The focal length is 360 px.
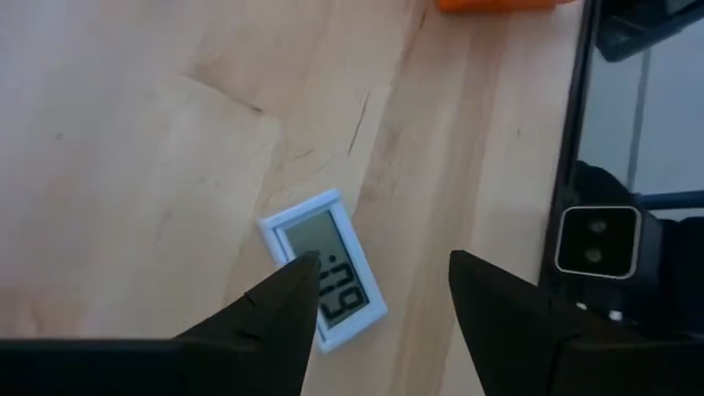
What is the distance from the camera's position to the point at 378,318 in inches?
6.39

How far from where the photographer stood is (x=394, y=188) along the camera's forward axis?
0.619 ft

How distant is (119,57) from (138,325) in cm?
10.3

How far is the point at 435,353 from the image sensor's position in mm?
193

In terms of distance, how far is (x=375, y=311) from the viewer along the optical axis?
0.16 m

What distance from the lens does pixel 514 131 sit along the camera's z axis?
233 millimetres

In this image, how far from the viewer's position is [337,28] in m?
0.18

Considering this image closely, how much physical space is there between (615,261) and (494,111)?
11.1 cm

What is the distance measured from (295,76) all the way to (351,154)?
0.150ft

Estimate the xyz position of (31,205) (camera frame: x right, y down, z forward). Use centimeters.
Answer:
(-11.2, 0.1, 12.2)

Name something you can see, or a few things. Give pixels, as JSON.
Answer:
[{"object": "small white display", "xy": [326, 270]}]

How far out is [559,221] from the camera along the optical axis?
0.24m

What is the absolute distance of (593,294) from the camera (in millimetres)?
210

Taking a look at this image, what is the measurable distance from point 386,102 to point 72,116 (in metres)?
0.14

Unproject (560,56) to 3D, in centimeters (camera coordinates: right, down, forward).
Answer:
(15.2, -10.7, 26.2)

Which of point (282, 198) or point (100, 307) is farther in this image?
point (282, 198)

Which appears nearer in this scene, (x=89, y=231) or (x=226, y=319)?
(x=226, y=319)
